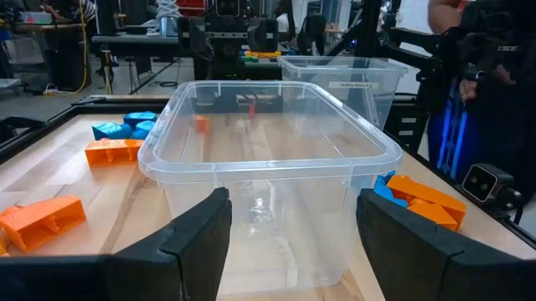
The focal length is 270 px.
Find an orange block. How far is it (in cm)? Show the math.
Location: (34, 222)
Edge pixels: (35, 203), (54, 238)
Apparent size = sqrt((54 - 35)**2 + (238 - 203)**2) = 40 px
Actual size ~ 4.5 cm
Distance = focal length * actual size / apparent size = 270 * 4.5 / 40 = 30.4 cm
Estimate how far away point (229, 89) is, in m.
0.366
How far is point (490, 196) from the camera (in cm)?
36.8
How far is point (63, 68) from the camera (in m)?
3.876
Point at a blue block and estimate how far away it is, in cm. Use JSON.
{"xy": [112, 130], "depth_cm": 50.8}
